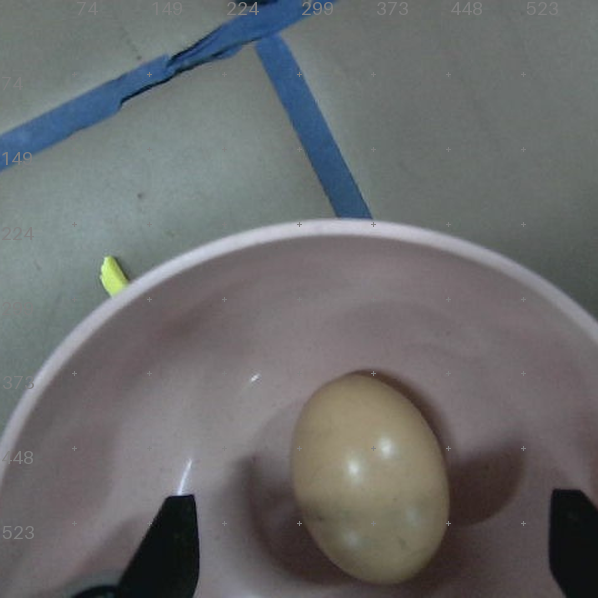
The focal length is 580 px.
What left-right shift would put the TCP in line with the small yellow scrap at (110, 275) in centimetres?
I'd say 8.0 centimetres left.
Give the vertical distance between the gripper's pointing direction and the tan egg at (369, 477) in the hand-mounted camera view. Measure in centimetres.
1.1 centimetres up.
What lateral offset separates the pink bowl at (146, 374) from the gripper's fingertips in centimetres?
Something like 6.0 centimetres left.
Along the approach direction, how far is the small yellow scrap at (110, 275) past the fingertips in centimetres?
I'd say 2.9 centimetres.
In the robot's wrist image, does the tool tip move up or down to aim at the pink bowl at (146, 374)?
Up, in the camera frame.
